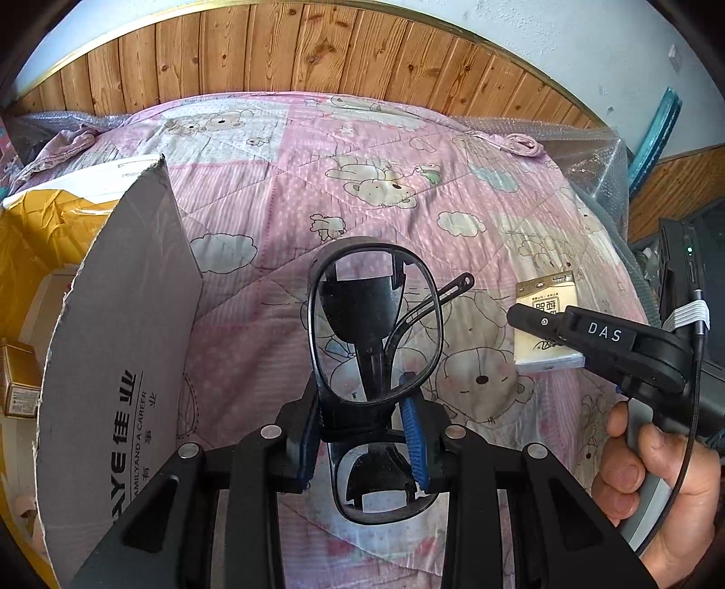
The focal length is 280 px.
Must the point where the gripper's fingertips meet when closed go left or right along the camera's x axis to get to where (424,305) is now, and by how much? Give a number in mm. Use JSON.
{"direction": "right", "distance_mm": 24}

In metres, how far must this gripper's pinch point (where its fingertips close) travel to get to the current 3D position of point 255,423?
0.087

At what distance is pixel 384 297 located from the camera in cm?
10.3

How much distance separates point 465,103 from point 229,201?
1.720 feet

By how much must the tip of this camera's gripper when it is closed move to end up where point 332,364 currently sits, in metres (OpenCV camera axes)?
(-0.010, -0.014, -0.033)

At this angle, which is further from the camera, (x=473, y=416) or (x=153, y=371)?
(x=473, y=416)

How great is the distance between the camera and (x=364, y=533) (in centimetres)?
13.9

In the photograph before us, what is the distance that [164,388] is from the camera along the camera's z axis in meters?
0.129

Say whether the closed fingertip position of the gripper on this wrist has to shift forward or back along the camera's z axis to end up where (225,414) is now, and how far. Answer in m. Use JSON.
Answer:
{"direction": "forward", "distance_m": 0.029}

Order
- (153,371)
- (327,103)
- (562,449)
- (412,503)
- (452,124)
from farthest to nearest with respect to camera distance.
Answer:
(452,124) → (327,103) → (562,449) → (153,371) → (412,503)

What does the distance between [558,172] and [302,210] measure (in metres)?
0.604

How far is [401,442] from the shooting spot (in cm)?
10.4

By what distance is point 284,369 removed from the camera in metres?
0.185

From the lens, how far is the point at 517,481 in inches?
2.38

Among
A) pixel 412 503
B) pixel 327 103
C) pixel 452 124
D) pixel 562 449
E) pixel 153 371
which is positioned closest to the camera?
pixel 412 503

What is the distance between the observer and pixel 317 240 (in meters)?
0.248

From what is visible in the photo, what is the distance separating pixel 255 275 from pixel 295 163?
0.173m

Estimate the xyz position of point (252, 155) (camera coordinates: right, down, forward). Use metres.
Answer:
(-0.141, -0.193, 0.297)

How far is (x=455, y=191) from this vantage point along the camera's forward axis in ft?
1.131

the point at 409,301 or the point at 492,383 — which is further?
the point at 492,383

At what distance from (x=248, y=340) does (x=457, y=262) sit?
211 millimetres

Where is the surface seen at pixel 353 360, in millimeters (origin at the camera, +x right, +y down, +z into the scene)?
(-3, 19, 99)

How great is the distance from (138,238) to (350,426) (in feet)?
0.418

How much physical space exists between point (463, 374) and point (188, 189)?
0.340m

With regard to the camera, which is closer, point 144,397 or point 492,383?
point 144,397

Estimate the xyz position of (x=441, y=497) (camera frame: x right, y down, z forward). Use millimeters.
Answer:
(56, 135, 158)

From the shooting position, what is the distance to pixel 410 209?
29.8cm
